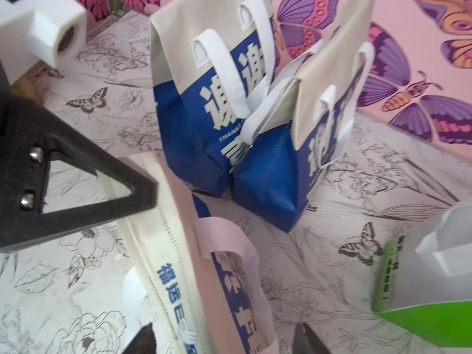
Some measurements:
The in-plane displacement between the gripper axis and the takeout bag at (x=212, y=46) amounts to 1.6 centimeters to the left and 10.3 centimeters up.
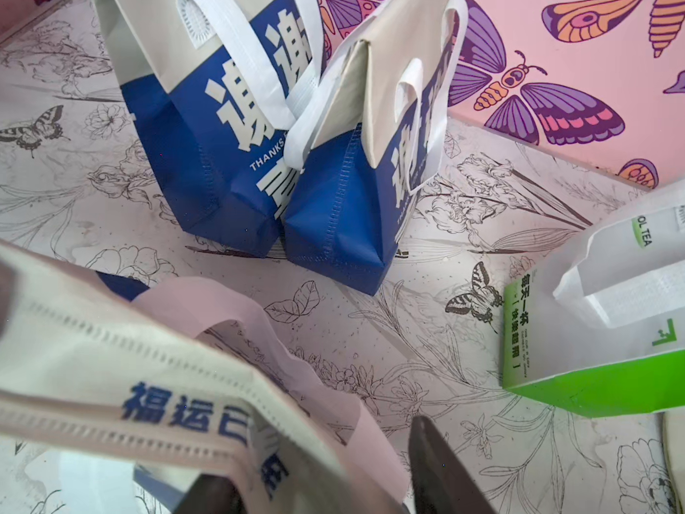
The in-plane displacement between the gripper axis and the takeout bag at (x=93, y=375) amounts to 5.6 centimeters to the left and 3.0 centimeters up.
